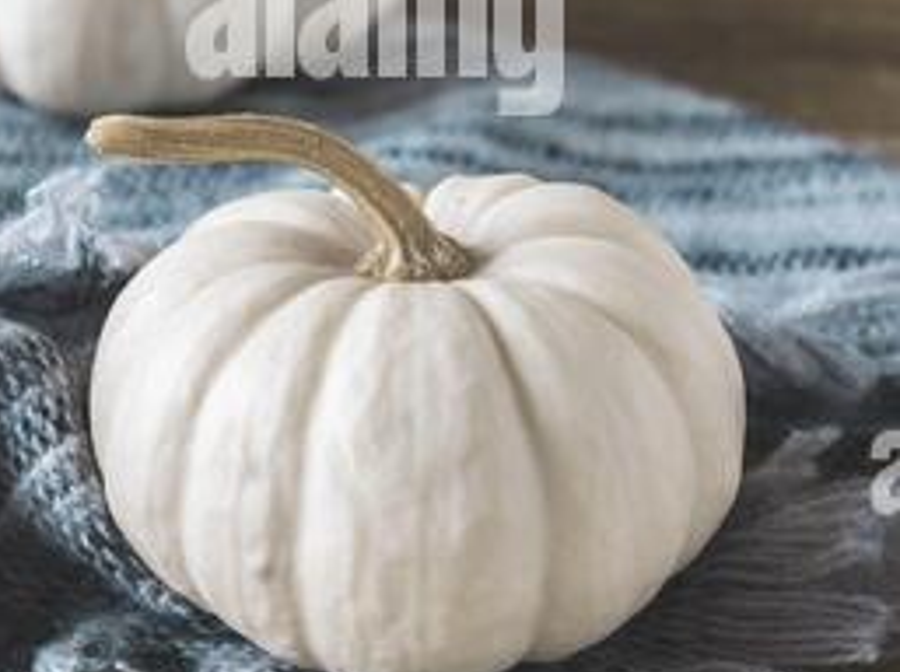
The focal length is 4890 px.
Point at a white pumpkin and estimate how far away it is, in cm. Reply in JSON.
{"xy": [407, 411], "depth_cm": 58.9}
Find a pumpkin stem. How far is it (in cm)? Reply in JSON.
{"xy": [313, 155], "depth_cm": 60.6}
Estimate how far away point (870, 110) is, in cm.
74.8
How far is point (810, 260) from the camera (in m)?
0.696
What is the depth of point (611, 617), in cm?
60.3
